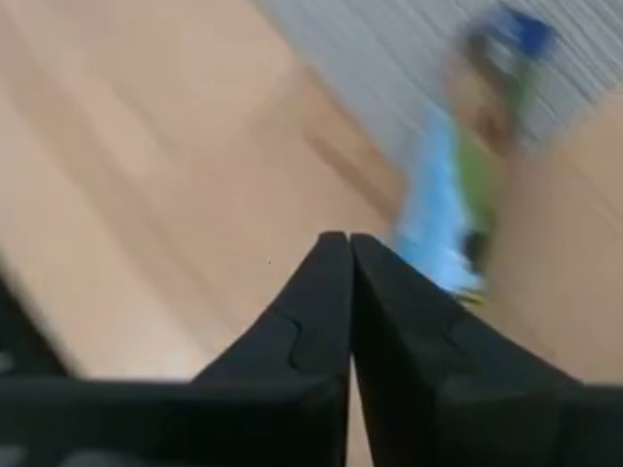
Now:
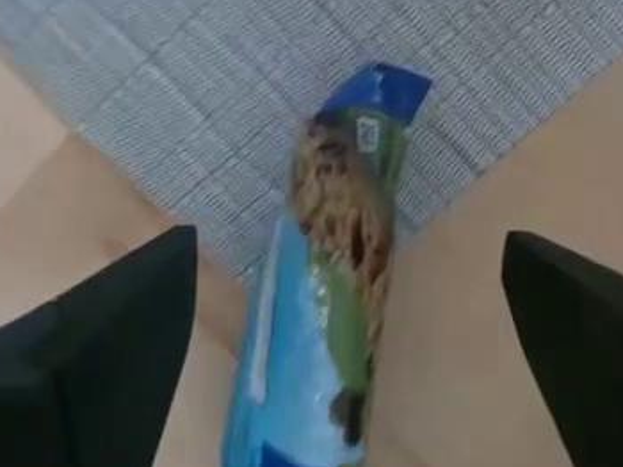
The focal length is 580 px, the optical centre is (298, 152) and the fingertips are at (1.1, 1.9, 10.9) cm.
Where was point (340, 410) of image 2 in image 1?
[466, 246]
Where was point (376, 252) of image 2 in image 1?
[503, 140]
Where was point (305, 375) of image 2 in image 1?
[438, 209]
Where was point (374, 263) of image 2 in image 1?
[501, 147]
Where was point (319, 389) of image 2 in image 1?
[448, 221]
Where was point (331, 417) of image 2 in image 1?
[459, 249]
